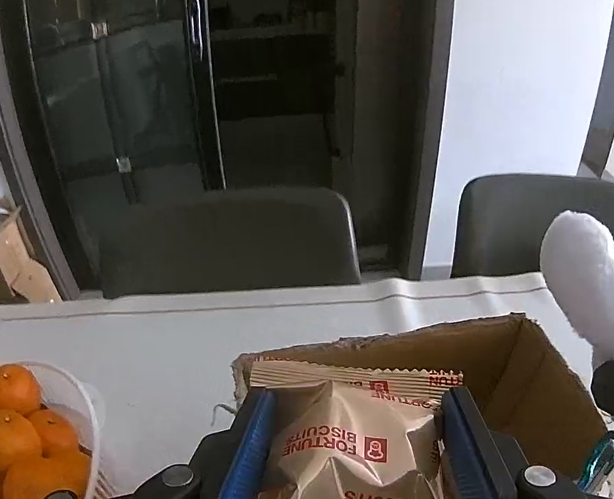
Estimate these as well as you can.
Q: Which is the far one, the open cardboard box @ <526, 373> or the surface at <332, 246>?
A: The surface at <332, 246>.
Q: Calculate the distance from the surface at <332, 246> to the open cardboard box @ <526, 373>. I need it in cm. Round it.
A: 32 centimeters.
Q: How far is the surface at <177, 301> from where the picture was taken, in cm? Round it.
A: 56 centimeters.
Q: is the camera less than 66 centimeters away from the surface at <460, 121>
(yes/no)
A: No.
